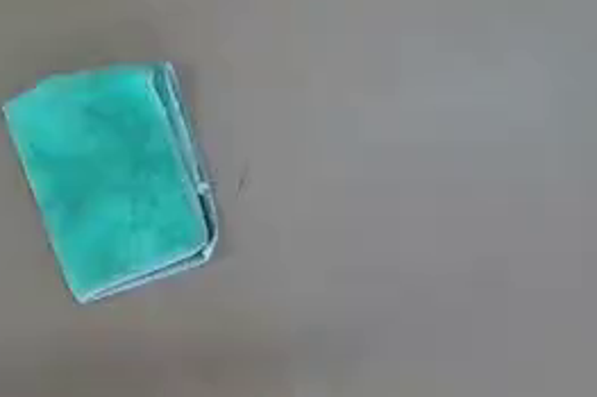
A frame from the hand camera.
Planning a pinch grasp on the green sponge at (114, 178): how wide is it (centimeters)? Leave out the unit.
11.6
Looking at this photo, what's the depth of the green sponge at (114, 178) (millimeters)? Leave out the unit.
603
